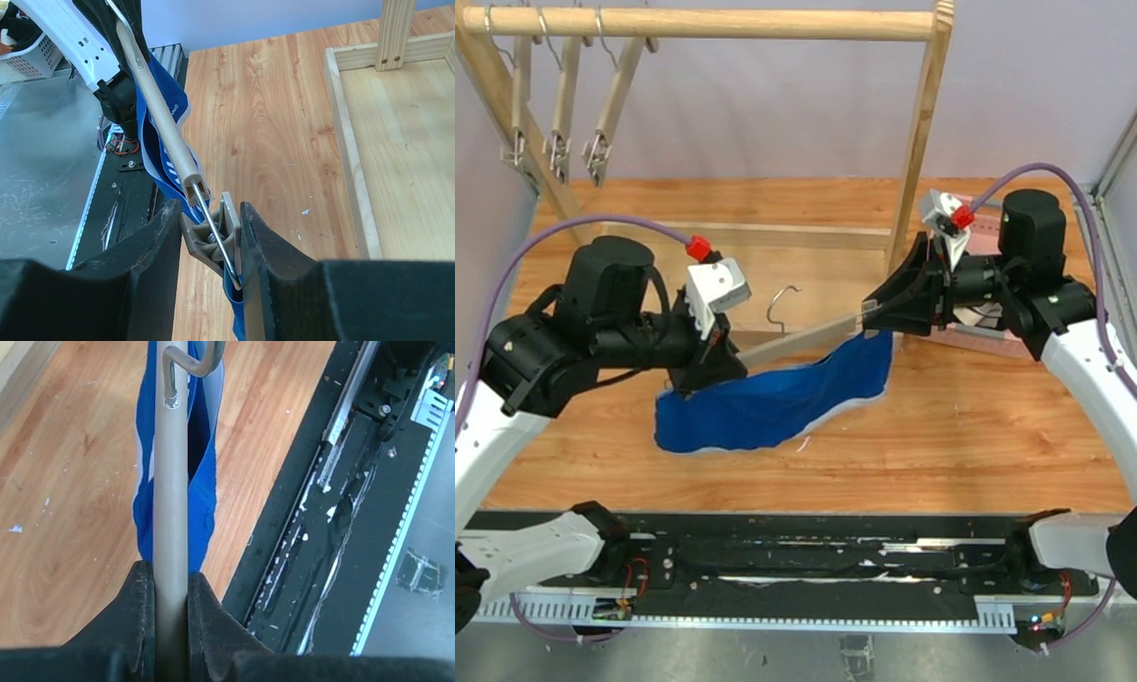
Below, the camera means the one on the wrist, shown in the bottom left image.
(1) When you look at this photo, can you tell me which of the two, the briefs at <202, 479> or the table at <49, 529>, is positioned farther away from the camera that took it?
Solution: The table.
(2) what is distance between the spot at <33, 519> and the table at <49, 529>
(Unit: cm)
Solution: 2 centimeters.
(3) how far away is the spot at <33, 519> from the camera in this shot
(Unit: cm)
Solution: 42 centimeters.
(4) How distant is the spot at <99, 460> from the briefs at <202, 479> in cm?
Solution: 30 centimeters.
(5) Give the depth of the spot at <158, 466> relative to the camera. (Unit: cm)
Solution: 13 centimeters.
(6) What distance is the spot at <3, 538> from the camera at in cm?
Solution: 41 centimeters.
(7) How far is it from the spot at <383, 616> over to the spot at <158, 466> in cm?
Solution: 43 centimeters.
